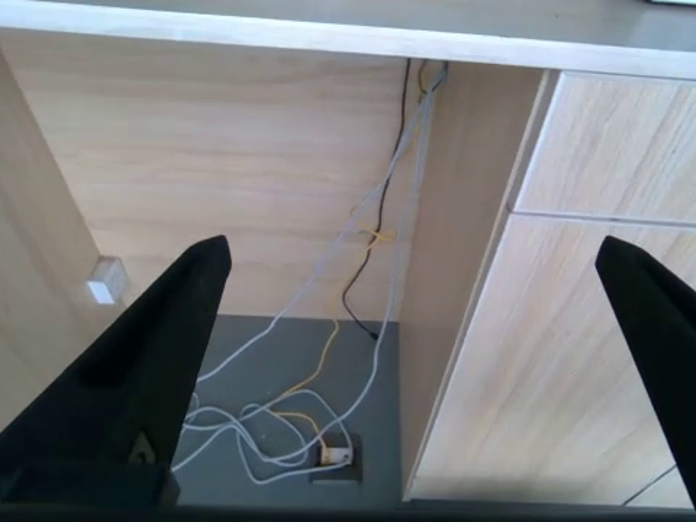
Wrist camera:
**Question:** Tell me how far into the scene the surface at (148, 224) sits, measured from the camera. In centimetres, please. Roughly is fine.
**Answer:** Approximately 116 cm

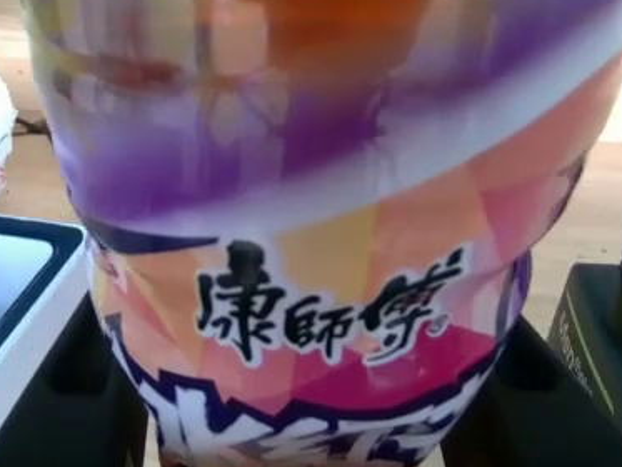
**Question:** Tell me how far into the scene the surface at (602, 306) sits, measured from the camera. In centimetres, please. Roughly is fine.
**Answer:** Approximately 17 cm

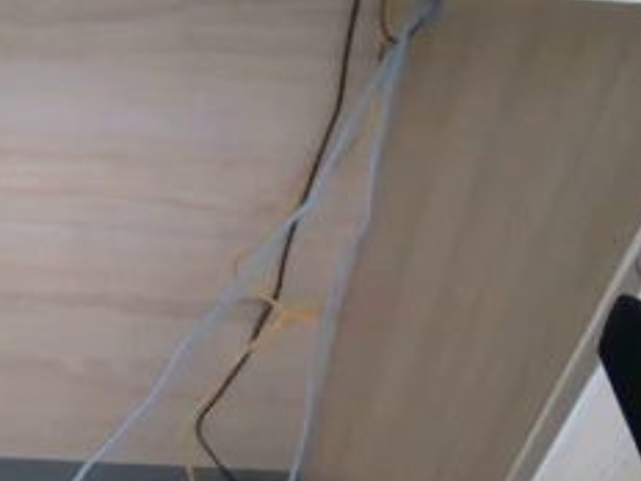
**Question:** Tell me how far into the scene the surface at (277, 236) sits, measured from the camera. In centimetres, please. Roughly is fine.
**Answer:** Approximately 105 cm

